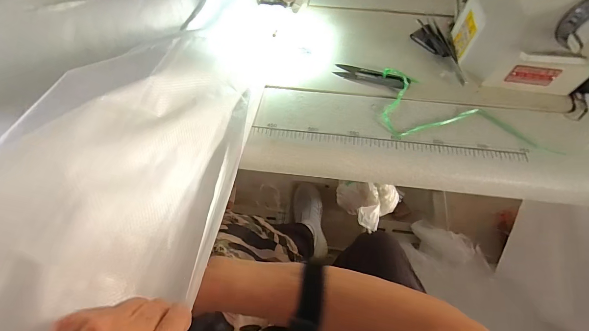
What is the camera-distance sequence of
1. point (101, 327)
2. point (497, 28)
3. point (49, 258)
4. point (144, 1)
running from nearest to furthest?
1. point (101, 327)
2. point (49, 258)
3. point (497, 28)
4. point (144, 1)

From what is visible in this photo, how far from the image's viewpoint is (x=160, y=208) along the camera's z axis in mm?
277

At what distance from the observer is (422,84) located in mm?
398

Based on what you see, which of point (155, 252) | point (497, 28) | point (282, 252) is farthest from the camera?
point (282, 252)

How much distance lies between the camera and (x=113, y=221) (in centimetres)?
24.6

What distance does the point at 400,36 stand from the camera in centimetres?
44.3

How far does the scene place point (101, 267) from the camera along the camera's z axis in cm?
23.3

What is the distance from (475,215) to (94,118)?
110.5 cm

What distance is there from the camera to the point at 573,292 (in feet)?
1.719

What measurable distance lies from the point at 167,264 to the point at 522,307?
568 mm

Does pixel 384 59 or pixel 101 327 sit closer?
pixel 101 327

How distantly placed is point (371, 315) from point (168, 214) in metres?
0.196

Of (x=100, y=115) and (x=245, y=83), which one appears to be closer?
(x=100, y=115)

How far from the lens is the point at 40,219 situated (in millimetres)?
217

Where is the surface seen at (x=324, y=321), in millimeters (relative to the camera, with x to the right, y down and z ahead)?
(24, 128, 250)

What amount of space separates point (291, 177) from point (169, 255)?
0.801m

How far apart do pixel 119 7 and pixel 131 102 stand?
0.690 ft

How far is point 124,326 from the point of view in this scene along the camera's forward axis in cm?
19.3

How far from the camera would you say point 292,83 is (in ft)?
1.321

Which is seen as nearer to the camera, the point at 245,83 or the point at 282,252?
the point at 245,83

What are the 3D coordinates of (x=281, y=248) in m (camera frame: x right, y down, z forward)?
(-0.026, 0.160, 0.580)

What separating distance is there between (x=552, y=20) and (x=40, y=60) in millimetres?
589

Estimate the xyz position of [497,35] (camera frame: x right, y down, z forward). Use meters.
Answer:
(0.233, -0.149, 0.348)
